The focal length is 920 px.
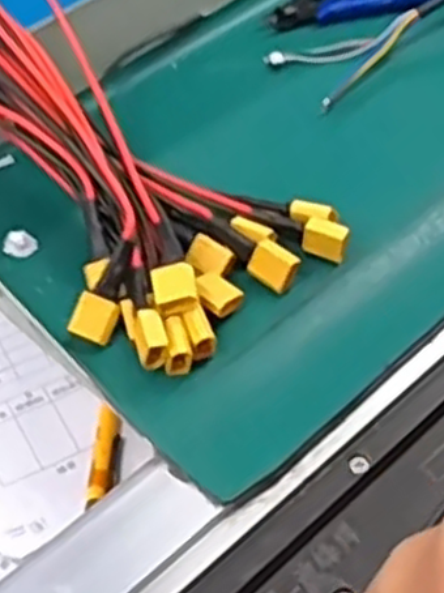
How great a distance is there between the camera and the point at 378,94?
0.452m

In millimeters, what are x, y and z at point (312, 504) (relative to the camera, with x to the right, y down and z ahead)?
(32, 73, 318)

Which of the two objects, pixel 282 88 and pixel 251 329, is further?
pixel 282 88

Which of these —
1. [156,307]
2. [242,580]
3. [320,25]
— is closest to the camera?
[242,580]

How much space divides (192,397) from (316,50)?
0.218 meters

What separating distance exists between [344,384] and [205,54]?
21.9 cm

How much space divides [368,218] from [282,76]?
0.110 meters

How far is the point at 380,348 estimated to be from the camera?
1.179 ft

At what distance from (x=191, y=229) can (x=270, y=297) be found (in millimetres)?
44

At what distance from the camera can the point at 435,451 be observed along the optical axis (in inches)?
13.12

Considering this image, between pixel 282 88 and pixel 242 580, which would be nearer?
pixel 242 580

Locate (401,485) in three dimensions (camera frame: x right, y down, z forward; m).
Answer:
(0.065, 0.069, 0.327)

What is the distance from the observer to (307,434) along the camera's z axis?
0.341m

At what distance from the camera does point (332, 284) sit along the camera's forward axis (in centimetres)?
38.1

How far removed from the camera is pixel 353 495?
318 mm

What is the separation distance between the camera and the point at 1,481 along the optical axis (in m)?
0.431

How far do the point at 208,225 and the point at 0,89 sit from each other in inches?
4.23

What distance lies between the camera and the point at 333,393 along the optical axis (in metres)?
0.350

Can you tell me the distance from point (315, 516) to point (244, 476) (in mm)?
31

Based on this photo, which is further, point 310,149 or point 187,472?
point 310,149

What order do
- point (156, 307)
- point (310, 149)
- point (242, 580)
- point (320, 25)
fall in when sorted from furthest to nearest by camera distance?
point (320, 25) > point (310, 149) > point (156, 307) > point (242, 580)

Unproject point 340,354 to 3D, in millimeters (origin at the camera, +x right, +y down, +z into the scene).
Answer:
(47, 23, 361)

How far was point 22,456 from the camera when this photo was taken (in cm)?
43.9
